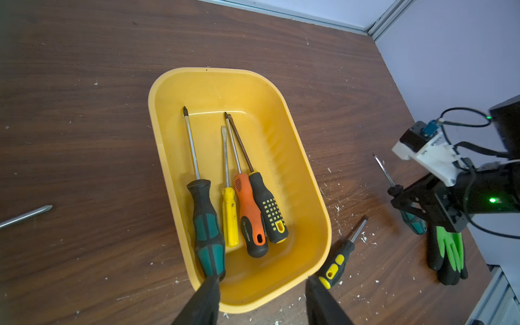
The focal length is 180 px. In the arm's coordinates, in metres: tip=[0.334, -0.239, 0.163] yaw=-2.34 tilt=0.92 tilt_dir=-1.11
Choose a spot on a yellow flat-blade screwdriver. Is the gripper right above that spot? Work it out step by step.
Yellow flat-blade screwdriver: pixel (230, 221)
Spot straight below the gripper: (217, 266)
Error right in the picture ≈ 0.015 m
Error up in the picture ≈ 0.045 m
Picture right, in the arm's axes = (cos(yaw), sin(yaw)) = (cos(-2.34), sin(-2.34)) = (-0.696, -0.718)
Picture up, in the arm's axes = (-sin(yaw), cos(yaw)) = (0.718, -0.696)
Move = error right × picture right + error up × picture up = 0.015 × (-0.696, -0.718) + 0.045 × (0.718, -0.696) = (0.022, -0.042) m
Target = tip + move = (0.334, -0.239) + (0.022, -0.042) = (0.356, -0.281) m
Length of the move = √(0.022² + (-0.042)²) = 0.047 m
Lined up (within 0.02 m)? 0.047 ≥ 0.02, so no
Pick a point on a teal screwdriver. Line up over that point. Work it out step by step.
Teal screwdriver: pixel (210, 246)
Spot straight below the gripper: (217, 266)
Error right in the picture ≈ -0.009 m
Error up in the picture ≈ 0.018 m
Picture right, in the arm's axes = (cos(yaw), sin(yaw)) = (cos(-2.34), sin(-2.34)) = (-0.696, -0.718)
Picture up, in the arm's axes = (-sin(yaw), cos(yaw)) = (0.718, -0.696)
Move = error right × picture right + error up × picture up = -0.009 × (-0.696, -0.718) + 0.018 × (0.718, -0.696) = (0.019, -0.006) m
Target = tip + move = (0.334, -0.239) + (0.019, -0.006) = (0.353, -0.245) m
Length of the move = √(0.019² + (-0.006)²) = 0.01992 m
Lined up before the move (within 0.02 m)? 0.01992 < 0.02, so yes
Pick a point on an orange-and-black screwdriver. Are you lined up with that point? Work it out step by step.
Orange-and-black screwdriver: pixel (252, 222)
Spot straight below the gripper: (217, 266)
Error right in the picture ≈ 0.037 m
Error up in the picture ≈ 0.043 m
Picture right, in the arm's axes = (cos(yaw), sin(yaw)) = (cos(-2.34), sin(-2.34)) = (-0.696, -0.718)
Picture up, in the arm's axes = (-sin(yaw), cos(yaw)) = (0.718, -0.696)
Move = error right × picture right + error up × picture up = 0.037 × (-0.696, -0.718) + 0.043 × (0.718, -0.696) = (0.005, -0.056) m
Target = tip + move = (0.334, -0.239) + (0.005, -0.056) = (0.339, -0.295) m
Length of the move = √(0.005² + (-0.056)²) = 0.056 m
Lined up (within 0.02 m)? 0.056 ≥ 0.02, so no
